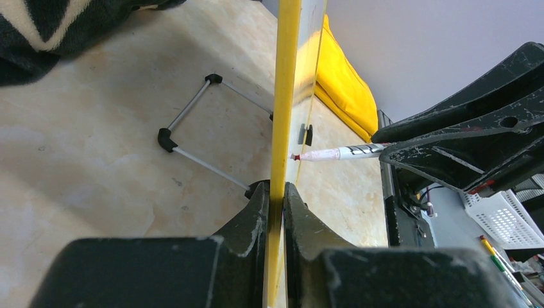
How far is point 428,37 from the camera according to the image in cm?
71.1

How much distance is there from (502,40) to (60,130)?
2.961 feet

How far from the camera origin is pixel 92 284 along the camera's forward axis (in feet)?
0.125

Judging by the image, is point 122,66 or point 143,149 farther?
point 122,66

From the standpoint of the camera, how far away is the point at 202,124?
31.0 cm

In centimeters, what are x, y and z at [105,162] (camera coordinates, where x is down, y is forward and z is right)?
(0.6, 21.4, -13.4)

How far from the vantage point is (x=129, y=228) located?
19.9 centimetres

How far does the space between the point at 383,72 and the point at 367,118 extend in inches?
9.72

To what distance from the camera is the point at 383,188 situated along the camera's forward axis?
58.1cm

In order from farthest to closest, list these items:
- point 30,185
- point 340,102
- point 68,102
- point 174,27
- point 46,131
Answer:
point 340,102, point 174,27, point 68,102, point 46,131, point 30,185

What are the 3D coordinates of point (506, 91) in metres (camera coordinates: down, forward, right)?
(-0.042, 0.181, 0.152)

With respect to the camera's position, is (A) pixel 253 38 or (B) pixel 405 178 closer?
(A) pixel 253 38

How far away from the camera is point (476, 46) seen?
697mm

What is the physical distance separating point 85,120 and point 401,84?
790mm

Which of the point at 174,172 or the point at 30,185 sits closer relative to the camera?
the point at 30,185

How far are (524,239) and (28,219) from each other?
3.814 feet

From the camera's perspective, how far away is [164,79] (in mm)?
309

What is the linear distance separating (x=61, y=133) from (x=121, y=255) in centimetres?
21.7

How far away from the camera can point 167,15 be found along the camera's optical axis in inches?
15.23

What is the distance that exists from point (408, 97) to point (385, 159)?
699 mm

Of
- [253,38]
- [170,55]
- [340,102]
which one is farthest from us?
[340,102]

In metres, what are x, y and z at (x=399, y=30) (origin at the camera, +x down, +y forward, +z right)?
(-0.323, 0.718, 0.322)

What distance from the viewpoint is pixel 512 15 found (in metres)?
0.644
